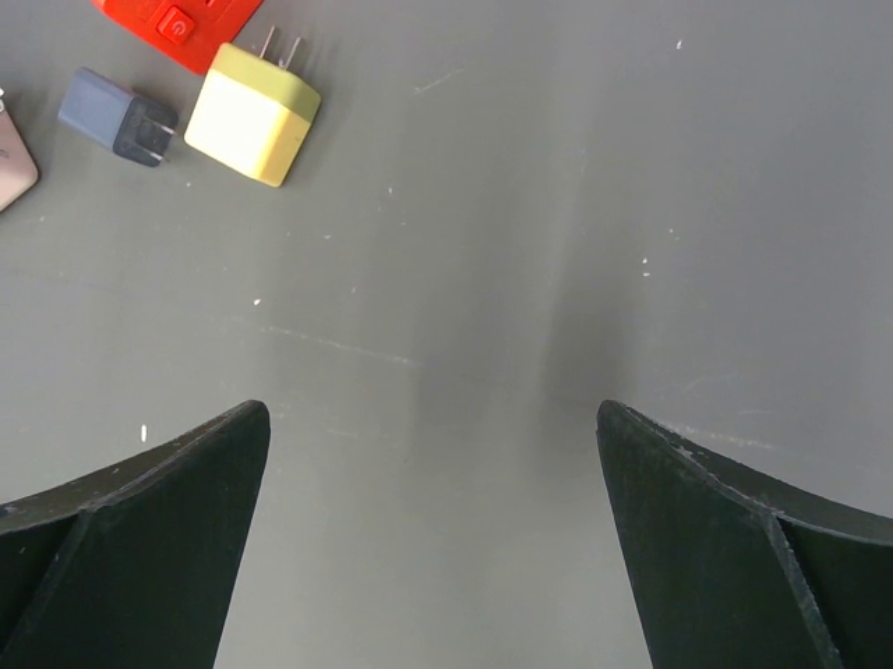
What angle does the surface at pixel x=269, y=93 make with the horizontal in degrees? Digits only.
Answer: 5
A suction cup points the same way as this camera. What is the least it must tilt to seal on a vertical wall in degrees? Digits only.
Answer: 77
